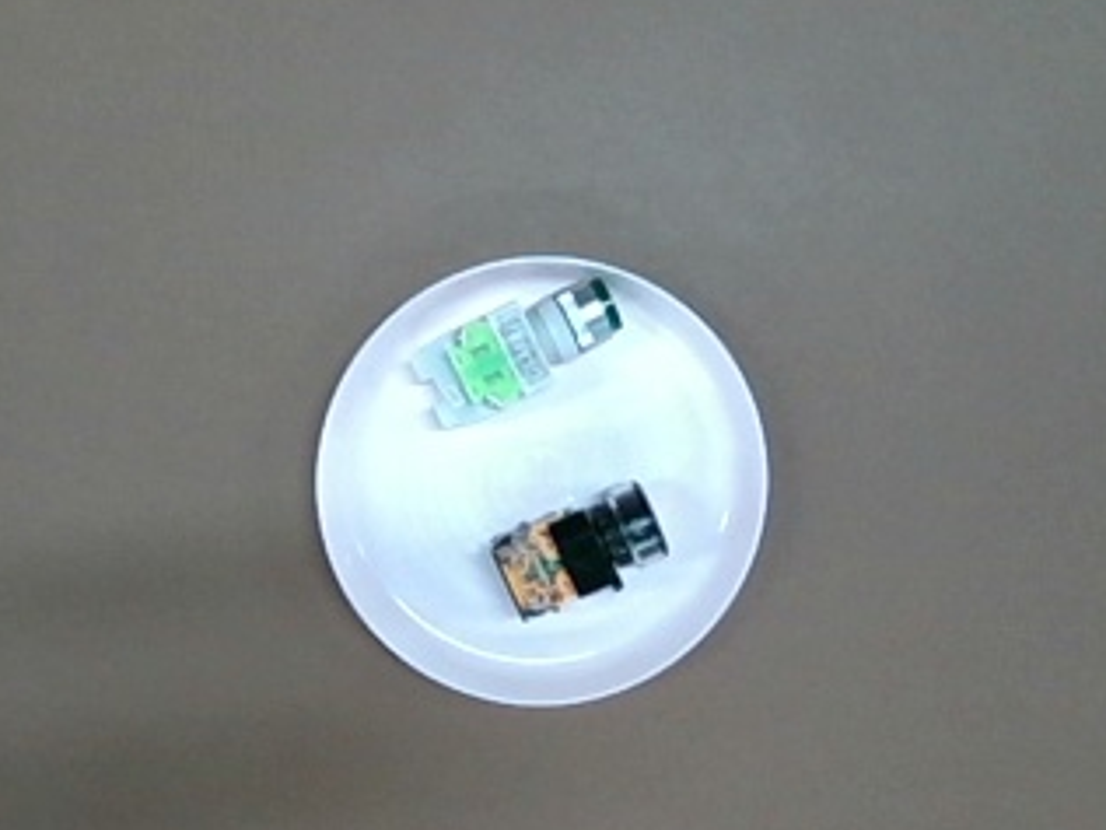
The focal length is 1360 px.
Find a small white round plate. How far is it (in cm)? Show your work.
Location: (656, 407)
Edges: (316, 481), (764, 481)
Apparent size = 764 - 316 = 448 px
Actual size ~ 18.4 cm
Distance from the camera = focal length * actual size / apparent size = 1360 * 18.4 / 448 = 55.9 cm
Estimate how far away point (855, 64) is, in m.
0.551
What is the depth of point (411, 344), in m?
0.553
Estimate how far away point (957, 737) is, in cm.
58.8
